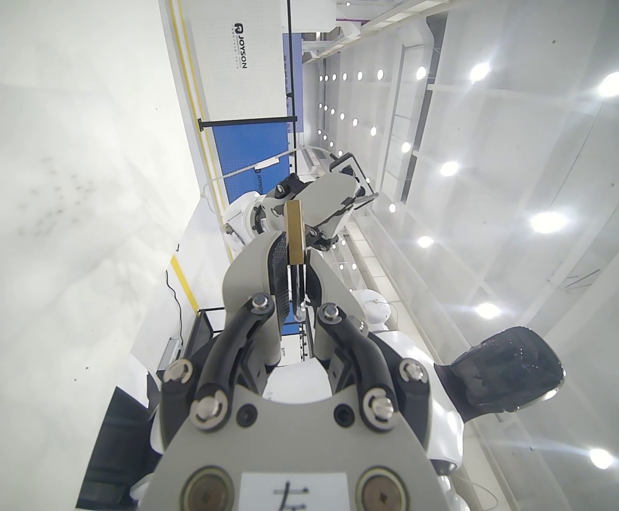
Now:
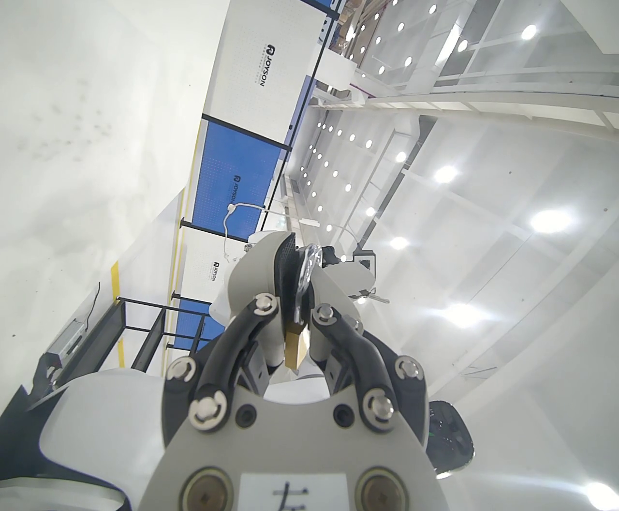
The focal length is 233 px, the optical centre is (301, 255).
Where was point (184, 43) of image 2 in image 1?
[128, 76]
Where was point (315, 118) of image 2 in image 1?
[314, 73]
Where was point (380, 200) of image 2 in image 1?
[413, 130]
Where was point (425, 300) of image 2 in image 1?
[498, 221]
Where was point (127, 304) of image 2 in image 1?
[207, 313]
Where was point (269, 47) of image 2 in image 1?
[236, 26]
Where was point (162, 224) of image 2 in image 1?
[209, 236]
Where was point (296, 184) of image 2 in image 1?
[319, 150]
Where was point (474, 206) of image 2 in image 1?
[525, 95]
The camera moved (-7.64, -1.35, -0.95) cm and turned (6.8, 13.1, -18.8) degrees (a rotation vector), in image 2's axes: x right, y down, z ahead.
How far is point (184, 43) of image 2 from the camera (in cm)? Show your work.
In image 1: (128, 76)
Lens distortion: too large to triangulate
Depth ~ 34.7 cm
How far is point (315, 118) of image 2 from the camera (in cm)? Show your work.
In image 1: (314, 73)
Lens distortion: small
Without the rotation = (314, 73) rotated by (-6.8, -13.1, 18.8) degrees = (311, 120)
Disparity in x = 311 - 315 = -4 px, too small to triangulate
Depth ~ 828.5 cm
